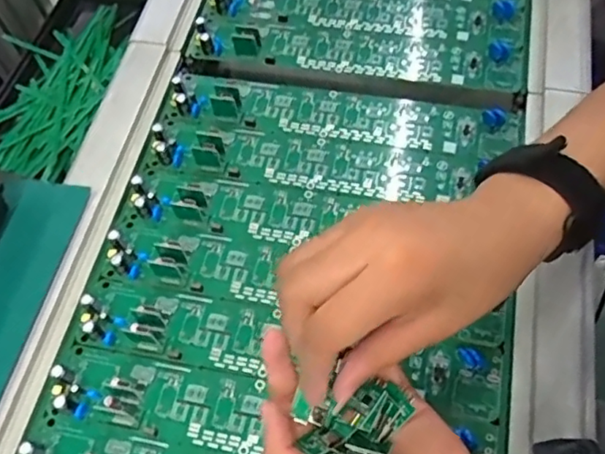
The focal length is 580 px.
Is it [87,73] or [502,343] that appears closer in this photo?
[502,343]

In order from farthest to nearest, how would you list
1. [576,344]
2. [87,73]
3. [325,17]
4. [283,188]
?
[87,73] > [325,17] > [283,188] > [576,344]

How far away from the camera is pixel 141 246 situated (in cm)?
42.8

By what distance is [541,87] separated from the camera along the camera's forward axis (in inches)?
17.92

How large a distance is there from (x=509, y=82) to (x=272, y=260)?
0.799 ft

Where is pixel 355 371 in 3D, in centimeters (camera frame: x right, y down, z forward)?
(2.4, 6.5, 25.9)

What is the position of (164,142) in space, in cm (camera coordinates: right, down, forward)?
(-10.6, -6.5, 45.6)

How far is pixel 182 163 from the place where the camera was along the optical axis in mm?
456

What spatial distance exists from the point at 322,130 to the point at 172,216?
0.135 metres

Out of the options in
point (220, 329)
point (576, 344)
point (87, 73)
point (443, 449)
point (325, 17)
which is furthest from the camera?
point (87, 73)

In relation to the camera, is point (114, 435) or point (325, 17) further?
point (325, 17)

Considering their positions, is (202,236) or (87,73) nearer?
(202,236)

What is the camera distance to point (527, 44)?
48.6 cm

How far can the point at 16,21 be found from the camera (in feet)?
2.302

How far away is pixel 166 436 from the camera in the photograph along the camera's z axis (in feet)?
1.171

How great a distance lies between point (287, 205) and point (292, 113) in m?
0.086

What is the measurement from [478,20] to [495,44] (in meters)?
0.035

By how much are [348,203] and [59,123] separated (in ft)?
1.077

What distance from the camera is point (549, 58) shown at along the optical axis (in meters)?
0.460

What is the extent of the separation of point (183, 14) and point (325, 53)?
0.130 m

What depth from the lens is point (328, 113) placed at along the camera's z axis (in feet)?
1.538

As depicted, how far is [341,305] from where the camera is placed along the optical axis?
0.761ft

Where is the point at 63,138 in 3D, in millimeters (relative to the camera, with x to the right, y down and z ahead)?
(-231, -85, 578)
